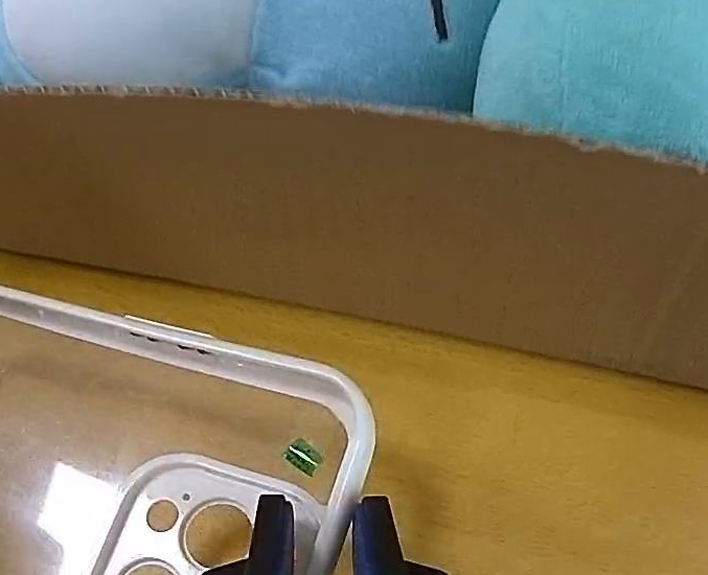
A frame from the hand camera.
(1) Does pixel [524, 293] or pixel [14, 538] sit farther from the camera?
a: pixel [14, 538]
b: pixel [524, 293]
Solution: b
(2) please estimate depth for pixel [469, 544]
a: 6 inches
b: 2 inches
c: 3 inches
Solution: a
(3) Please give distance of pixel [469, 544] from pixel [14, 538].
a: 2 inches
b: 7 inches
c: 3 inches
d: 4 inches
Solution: d
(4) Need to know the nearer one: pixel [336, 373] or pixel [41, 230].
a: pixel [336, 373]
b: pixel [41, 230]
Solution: a
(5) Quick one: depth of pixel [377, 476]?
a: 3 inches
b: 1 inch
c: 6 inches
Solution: c
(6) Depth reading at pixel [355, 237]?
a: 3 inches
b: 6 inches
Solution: b
